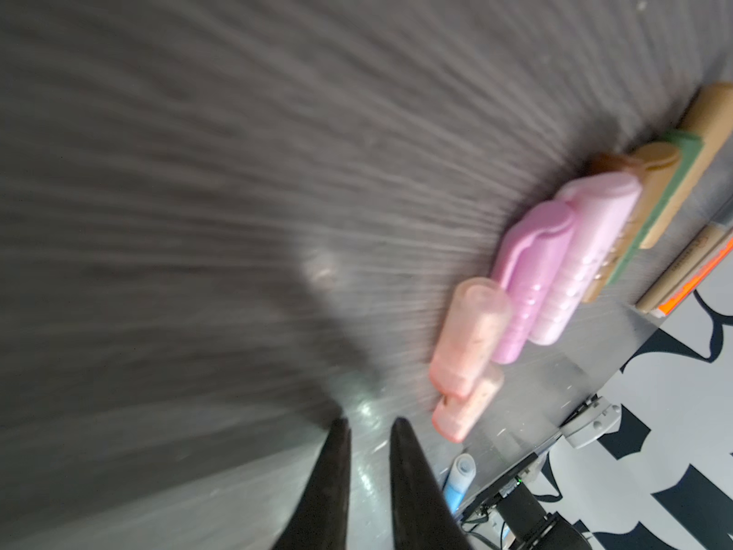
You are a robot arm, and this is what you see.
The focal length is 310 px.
Q1. Tell me the depth offset from the spot at pixel x=378, y=114 to the spot at pixel x=507, y=226.
A1. about 3.8 cm

Q2. Tell me the depth offset from the spot at pixel x=456, y=166 to the spot at pixel x=686, y=97.
A2. about 3.5 cm

Q3. What's the camera's distance to the spot at pixel x=308, y=414?
A3. about 8.5 cm

